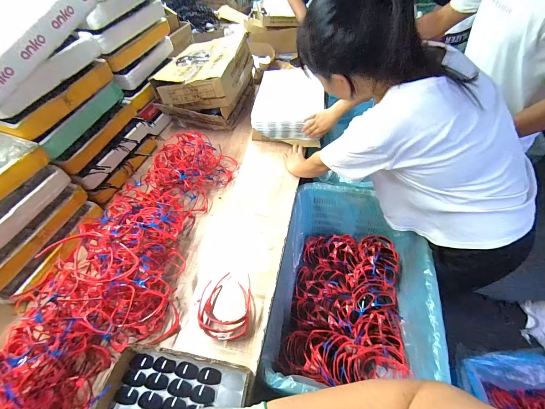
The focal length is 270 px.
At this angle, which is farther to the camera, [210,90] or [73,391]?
[210,90]

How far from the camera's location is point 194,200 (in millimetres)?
948

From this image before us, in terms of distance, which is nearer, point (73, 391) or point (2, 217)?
point (73, 391)

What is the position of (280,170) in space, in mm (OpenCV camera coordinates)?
(31, -135, 1044)

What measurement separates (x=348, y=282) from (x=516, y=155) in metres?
0.667

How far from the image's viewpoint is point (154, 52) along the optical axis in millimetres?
1171

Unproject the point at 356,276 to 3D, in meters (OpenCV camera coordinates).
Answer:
(0.318, 0.273, 1.013)

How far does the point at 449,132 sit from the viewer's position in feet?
1.703

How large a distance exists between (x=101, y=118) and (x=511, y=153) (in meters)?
1.177

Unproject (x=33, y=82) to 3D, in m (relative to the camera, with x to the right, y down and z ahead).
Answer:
(-0.650, -0.332, 0.727)

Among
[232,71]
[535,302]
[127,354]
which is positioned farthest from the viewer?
[232,71]

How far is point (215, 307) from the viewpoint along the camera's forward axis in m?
0.731

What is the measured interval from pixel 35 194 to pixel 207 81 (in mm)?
685

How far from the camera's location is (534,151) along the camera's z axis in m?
1.640

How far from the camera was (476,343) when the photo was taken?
96.2cm

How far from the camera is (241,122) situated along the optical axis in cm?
126.9

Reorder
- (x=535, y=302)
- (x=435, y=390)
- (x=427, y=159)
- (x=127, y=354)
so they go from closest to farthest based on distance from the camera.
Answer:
1. (x=435, y=390)
2. (x=427, y=159)
3. (x=127, y=354)
4. (x=535, y=302)

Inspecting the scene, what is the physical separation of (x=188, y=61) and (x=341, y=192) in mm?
884

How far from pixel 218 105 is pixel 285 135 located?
307mm

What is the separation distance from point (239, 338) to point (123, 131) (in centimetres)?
88.1

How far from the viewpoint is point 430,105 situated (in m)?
0.514

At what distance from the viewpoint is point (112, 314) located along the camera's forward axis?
65.8 centimetres

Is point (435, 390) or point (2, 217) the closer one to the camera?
point (435, 390)
